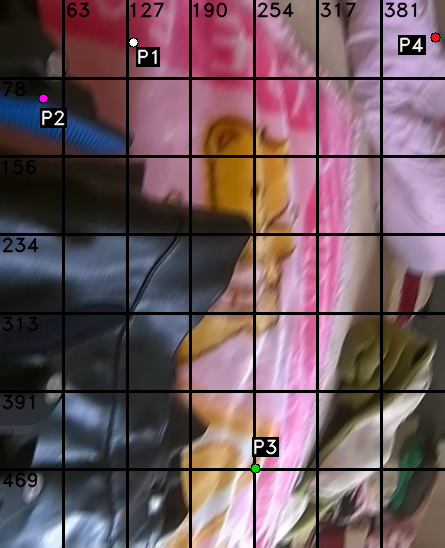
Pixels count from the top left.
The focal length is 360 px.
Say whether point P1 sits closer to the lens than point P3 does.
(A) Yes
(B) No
(A)
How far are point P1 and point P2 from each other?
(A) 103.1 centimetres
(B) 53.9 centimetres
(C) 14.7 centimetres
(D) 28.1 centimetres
(C)
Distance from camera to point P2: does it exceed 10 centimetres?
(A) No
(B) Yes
(A)
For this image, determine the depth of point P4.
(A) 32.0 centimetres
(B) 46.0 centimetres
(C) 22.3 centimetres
(B)
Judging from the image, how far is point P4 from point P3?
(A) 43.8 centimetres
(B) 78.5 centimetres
(B)
